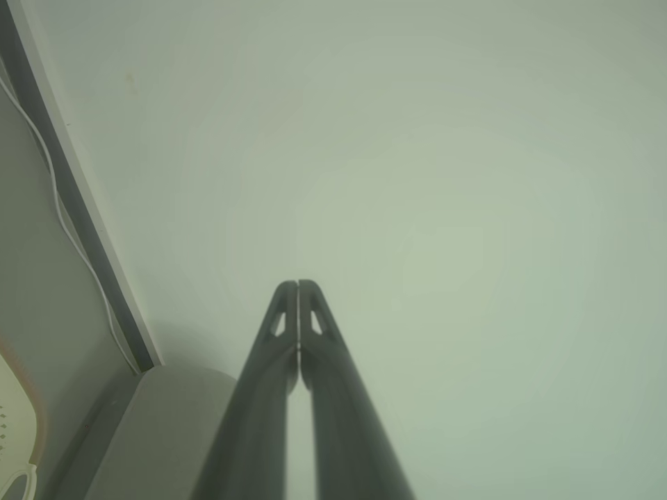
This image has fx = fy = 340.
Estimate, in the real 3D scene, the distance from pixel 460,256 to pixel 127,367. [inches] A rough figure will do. They're about 34 inches apart.
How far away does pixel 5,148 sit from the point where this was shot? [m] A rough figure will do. Pixel 5,148 sits about 0.51 metres away.
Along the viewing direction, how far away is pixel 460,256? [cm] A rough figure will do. The depth is 73 centimetres.
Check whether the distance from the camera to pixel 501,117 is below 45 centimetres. no
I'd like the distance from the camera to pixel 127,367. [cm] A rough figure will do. Roughly 83 centimetres.
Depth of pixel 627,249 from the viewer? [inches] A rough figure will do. Looks like 28 inches.
